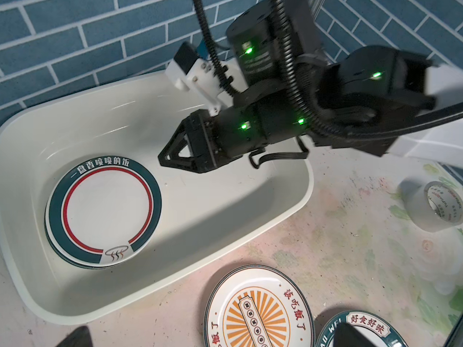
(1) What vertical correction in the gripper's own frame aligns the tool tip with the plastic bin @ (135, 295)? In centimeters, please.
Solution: Down: 15.9 centimeters.
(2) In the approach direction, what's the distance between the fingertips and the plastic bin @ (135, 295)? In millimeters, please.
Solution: 164 millimeters.
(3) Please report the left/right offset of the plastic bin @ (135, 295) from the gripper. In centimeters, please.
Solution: Left: 9.3 centimeters.
